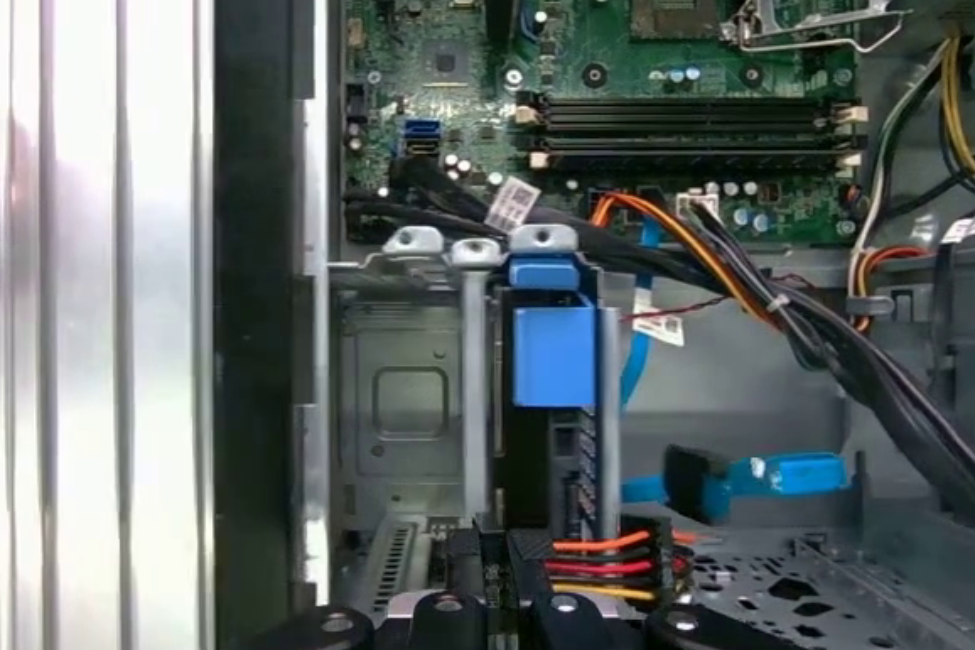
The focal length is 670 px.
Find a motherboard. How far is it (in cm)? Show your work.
Pixel: (540, 32)
Edge pixels: (346, 67), (854, 67)
Apparent size = 854 - 346 = 508 px
Real size ~ 24.1 cm
Depth = focal length * real size / apparent size = 670 * 24.1 / 508 = 31.8 cm
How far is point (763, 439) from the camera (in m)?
0.330
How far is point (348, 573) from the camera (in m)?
0.268
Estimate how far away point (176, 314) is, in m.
0.337
